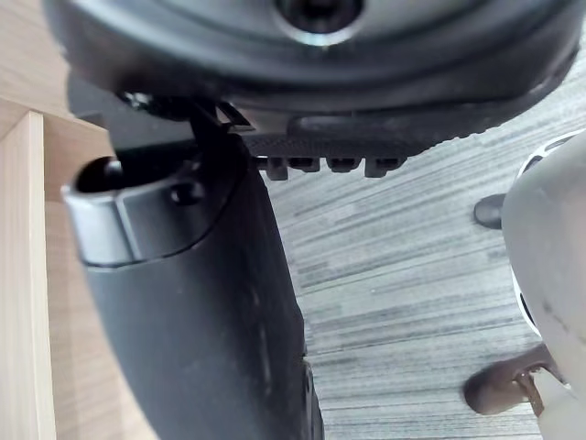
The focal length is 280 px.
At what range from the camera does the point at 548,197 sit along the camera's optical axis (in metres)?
0.123

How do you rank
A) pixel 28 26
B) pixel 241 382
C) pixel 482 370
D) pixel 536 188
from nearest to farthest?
1. pixel 241 382
2. pixel 536 188
3. pixel 28 26
4. pixel 482 370

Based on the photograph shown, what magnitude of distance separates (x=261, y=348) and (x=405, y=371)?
639 millimetres

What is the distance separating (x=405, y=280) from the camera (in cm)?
59.8

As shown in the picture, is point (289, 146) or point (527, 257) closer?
point (289, 146)

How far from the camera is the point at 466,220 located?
0.550 m

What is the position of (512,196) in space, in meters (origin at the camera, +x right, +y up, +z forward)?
(0.116, 0.016, 0.151)

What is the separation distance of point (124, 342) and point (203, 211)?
0.032 meters

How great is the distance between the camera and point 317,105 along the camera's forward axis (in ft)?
0.185

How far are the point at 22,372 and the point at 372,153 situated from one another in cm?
47.9

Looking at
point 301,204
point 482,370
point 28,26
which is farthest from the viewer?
point 301,204

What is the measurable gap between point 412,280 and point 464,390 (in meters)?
0.224

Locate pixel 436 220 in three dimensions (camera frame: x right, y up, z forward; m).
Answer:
(0.285, 0.010, 0.576)

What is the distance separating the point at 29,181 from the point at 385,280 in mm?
654

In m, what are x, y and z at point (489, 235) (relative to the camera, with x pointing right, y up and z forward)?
(0.365, -0.019, 0.531)

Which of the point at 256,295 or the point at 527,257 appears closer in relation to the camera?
the point at 256,295

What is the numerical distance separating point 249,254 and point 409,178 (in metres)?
0.611

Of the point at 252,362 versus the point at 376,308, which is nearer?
the point at 252,362

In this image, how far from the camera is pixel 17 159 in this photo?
1.359 ft

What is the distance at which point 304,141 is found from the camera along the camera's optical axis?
76 mm

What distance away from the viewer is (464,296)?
544 mm

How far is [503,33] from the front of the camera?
0.044 metres

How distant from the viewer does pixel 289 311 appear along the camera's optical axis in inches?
3.02
